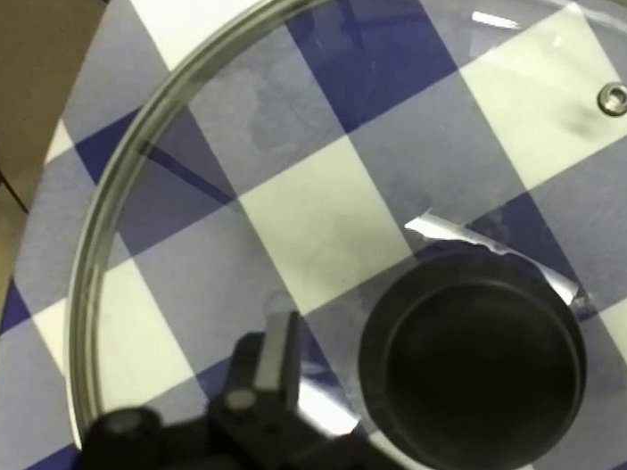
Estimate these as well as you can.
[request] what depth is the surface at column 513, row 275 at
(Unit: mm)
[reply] Looks like 161 mm.
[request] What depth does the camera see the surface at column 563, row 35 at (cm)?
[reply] Around 20.0 cm.
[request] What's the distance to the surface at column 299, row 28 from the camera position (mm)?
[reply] Looks like 212 mm.
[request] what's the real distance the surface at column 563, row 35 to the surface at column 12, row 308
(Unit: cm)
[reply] About 20.0 cm, straight-line.
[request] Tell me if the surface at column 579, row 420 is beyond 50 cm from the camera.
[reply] no
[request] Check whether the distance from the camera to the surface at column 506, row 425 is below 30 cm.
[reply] yes
